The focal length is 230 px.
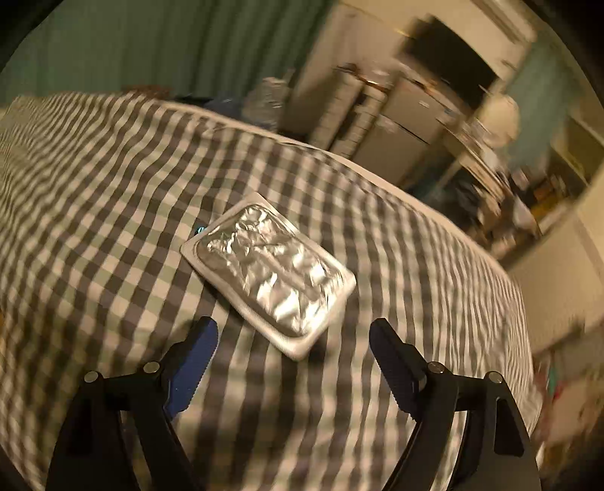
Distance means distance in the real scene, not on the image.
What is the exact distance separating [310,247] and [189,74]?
1.97 m

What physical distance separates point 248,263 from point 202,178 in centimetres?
8.8

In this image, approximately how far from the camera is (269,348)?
0.418 feet

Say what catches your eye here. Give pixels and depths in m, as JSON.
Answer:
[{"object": "grey-and-white checked cover", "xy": [114, 210], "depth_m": 0.133}, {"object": "silver foil blister pack", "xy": [271, 270], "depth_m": 0.148}]

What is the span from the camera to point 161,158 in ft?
0.54

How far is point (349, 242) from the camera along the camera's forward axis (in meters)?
0.19

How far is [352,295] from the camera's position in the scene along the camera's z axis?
16.7 centimetres

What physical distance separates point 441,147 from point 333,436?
74.25 inches

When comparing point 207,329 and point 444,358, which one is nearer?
point 207,329

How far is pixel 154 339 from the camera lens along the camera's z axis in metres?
0.11

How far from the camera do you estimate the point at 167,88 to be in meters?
1.19

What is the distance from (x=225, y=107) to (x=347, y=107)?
27.68 inches

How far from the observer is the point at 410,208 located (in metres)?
0.26

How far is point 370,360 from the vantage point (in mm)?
149

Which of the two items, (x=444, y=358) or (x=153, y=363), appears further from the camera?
(x=444, y=358)

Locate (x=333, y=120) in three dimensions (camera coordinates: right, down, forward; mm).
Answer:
(236, -812, 1184)

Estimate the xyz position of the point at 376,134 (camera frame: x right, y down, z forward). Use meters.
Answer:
(0.510, -0.759, 1.210)

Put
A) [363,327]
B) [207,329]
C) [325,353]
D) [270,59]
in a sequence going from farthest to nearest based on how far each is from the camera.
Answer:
[270,59] > [363,327] > [325,353] > [207,329]
